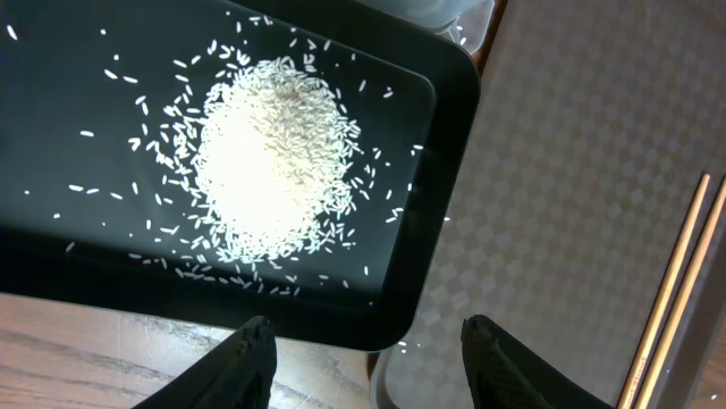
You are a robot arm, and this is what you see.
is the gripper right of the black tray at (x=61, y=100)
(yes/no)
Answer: Yes
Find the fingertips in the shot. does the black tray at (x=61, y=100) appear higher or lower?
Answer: Higher
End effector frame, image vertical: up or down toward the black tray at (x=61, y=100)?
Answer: Up
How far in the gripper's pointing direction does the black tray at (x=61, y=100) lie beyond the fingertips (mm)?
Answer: 133 mm
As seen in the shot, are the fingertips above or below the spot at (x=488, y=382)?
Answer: Above
